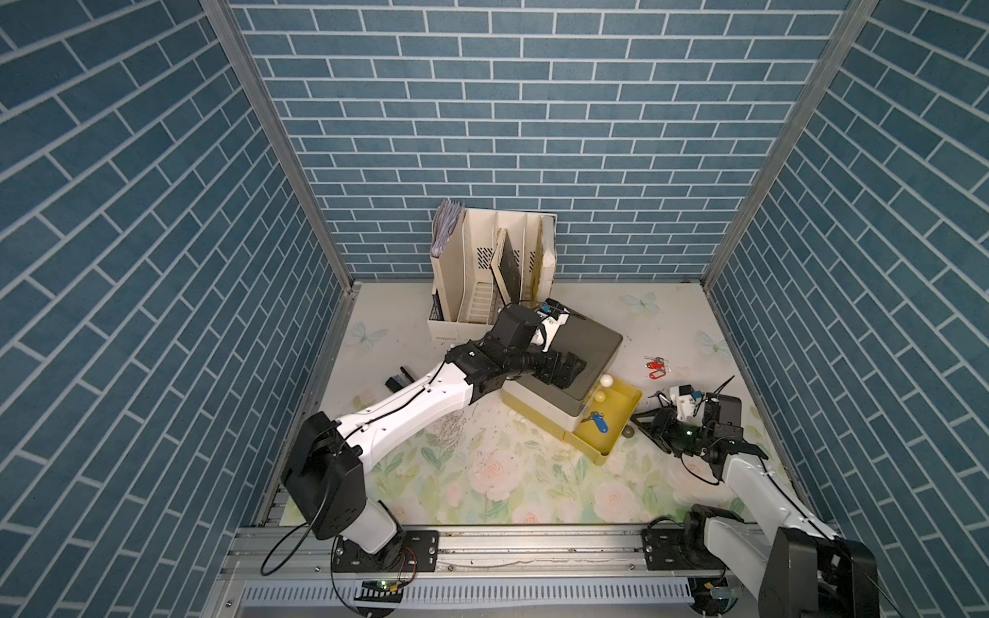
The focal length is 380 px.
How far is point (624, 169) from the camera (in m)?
0.973
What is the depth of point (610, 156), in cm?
95.0
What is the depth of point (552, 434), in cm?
90.9
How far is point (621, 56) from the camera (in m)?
0.780
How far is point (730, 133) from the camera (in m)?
0.906
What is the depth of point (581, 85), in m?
0.822
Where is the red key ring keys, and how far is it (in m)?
(658, 363), 1.046 m
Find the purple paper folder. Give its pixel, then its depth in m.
(447, 215), 0.965 m
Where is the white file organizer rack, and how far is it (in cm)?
(491, 260), 99.3 cm
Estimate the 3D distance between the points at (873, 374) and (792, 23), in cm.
69.4
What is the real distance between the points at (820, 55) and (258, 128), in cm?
121.3
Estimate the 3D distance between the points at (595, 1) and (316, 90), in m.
0.604
